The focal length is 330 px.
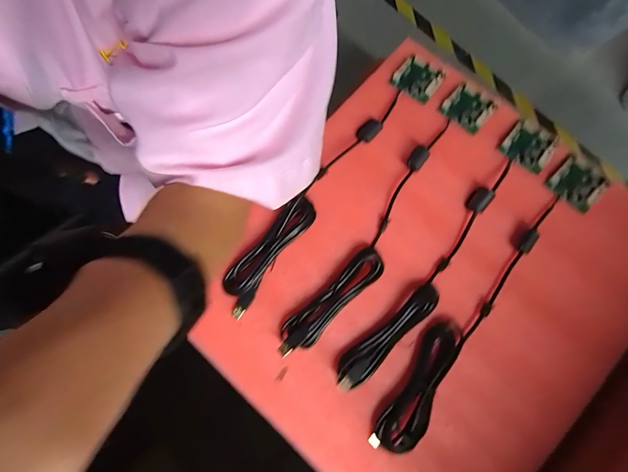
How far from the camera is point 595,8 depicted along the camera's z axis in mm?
868

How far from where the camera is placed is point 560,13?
936 mm

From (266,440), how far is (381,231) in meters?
0.803

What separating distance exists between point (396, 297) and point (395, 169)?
0.518 feet

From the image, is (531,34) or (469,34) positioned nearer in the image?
(531,34)

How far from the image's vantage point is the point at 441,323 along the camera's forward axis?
39.9cm

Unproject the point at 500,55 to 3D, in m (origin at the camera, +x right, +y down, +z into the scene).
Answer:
(0.624, -0.609, 1.103)

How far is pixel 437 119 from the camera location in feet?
1.423

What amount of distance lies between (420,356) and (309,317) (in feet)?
0.438

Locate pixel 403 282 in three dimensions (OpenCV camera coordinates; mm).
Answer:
(106, 55, 403)

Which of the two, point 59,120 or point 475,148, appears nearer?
point 59,120

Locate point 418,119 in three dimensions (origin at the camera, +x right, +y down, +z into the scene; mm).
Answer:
(136, -155, 432)

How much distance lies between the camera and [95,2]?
0.466 ft

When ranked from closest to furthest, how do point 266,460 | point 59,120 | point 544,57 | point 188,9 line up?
point 188,9 < point 59,120 < point 266,460 < point 544,57

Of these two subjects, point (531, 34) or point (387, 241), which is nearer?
point (387, 241)

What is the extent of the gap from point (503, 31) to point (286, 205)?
113.5cm

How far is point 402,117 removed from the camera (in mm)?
431

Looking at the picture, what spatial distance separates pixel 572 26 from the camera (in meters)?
0.928

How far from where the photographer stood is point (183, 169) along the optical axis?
0.190 m

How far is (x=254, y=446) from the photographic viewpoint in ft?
3.004

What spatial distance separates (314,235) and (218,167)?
0.738 feet

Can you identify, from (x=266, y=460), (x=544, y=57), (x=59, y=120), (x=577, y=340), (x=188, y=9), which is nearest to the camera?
(x=188, y=9)

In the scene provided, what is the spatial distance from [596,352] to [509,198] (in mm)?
197
